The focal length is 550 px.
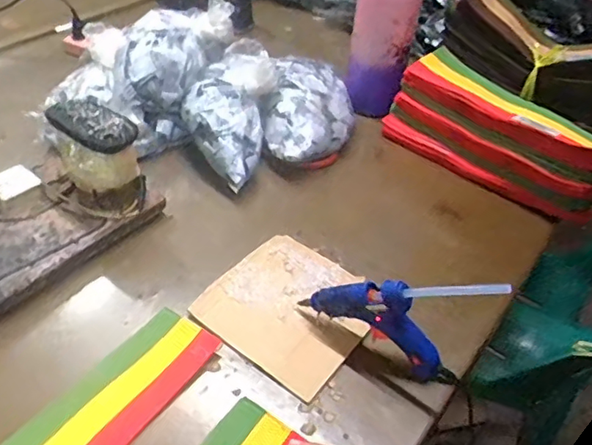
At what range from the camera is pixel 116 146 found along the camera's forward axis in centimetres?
57.2

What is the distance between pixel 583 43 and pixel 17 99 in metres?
0.82

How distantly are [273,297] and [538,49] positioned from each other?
20.18 inches

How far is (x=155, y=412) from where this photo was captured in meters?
0.47

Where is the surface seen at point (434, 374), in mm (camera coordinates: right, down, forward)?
(133, 145, 526)

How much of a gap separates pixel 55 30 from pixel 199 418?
0.82 meters

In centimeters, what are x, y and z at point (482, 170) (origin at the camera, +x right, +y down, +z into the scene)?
(25.5, -7.1, 75.4)

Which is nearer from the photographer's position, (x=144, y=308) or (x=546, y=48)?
(x=144, y=308)

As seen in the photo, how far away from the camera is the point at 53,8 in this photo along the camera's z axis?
38.91 inches

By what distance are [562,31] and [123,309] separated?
69.2 cm

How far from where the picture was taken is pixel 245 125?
71.7 centimetres

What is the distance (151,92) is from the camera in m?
0.73

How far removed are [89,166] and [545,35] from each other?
2.137ft

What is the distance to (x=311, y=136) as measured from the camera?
2.404 ft

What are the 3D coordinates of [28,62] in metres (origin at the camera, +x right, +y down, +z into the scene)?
(-0.454, -0.270, 0.935)

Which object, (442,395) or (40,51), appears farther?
(40,51)

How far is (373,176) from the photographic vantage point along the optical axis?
0.80m

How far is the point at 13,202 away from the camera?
607 millimetres

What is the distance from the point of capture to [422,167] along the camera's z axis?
2.655ft

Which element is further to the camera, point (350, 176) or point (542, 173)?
point (350, 176)

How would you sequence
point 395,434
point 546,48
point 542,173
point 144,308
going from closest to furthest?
point 395,434 → point 144,308 → point 542,173 → point 546,48

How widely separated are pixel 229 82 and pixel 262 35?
1.335 ft

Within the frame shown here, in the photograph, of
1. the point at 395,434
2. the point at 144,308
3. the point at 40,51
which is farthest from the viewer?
the point at 40,51
